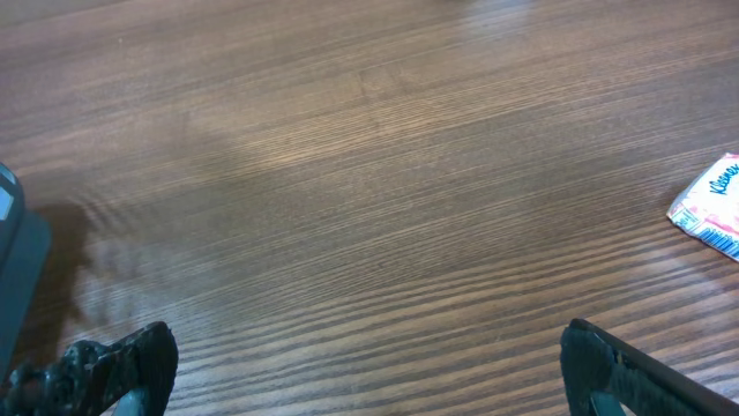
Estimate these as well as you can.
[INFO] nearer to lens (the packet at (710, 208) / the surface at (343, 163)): packet at (710, 208)
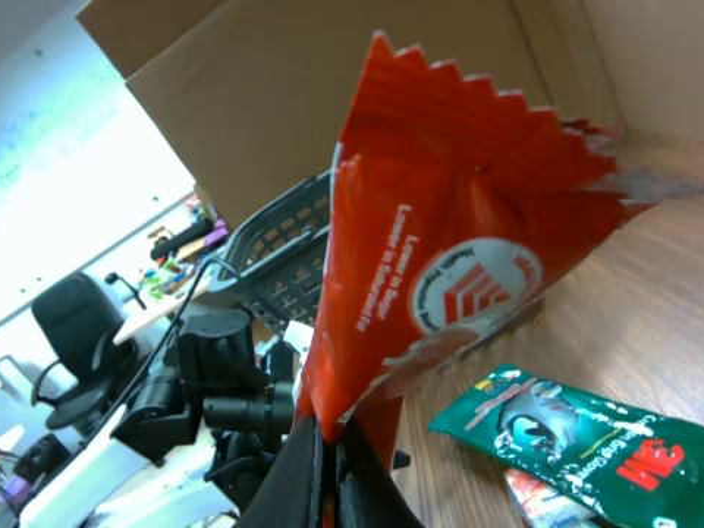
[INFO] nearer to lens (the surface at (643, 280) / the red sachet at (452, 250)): red sachet at (452, 250)
